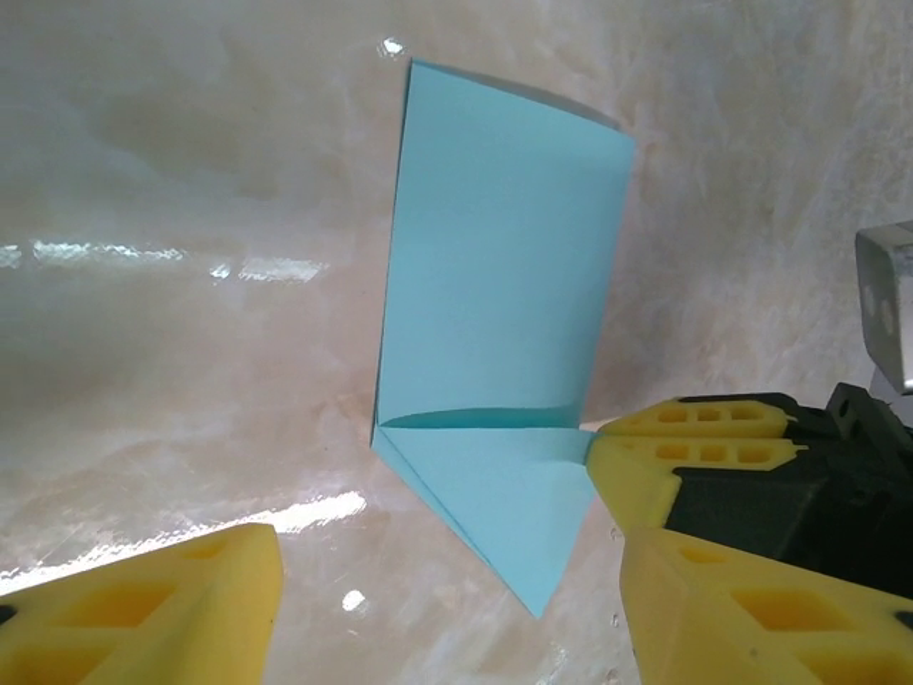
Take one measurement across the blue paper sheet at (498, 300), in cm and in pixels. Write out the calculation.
True size: about 14.6 cm
Edge pixels: (469, 546), (523, 95)
Size in pixels = sqrt((523 - 469)^2 + (546 - 95)^2) = 454 px
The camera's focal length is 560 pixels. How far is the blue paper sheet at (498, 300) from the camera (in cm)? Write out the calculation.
Distance = focal length * true size / size in pixels = 560 * 14.6 / 454 = 18.0 cm
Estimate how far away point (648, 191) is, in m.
0.221
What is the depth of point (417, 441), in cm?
16.6
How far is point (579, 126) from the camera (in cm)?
18.4
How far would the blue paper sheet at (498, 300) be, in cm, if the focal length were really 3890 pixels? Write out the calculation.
Distance = focal length * true size / size in pixels = 3890 * 14.6 / 454 = 125.1 cm
